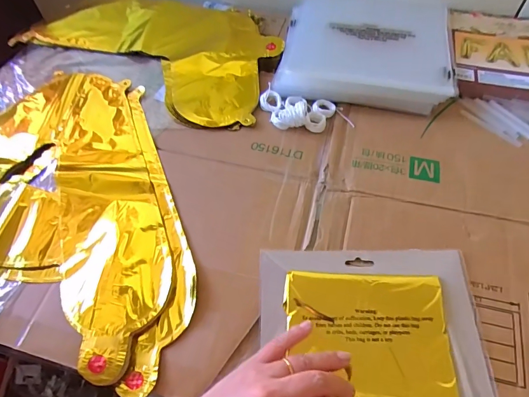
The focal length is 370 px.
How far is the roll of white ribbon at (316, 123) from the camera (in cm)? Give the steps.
Edge pixels: (315, 111), (315, 133)
Physical span ≈ 2.7 cm
Apparent span = 133 - 111 = 22 px
Depth = focal length · physical span / apparent span = 370 · 2.7 / 22 = 45.4 cm
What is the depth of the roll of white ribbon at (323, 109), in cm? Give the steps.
Edge pixels: (313, 102), (334, 113)
Physical span ≈ 3.0 cm
Apparent span = √((334 - 313)² + (113 - 102)²) = 24 px
Depth = focal length · physical span / apparent span = 370 · 3.0 / 24 = 46.2 cm
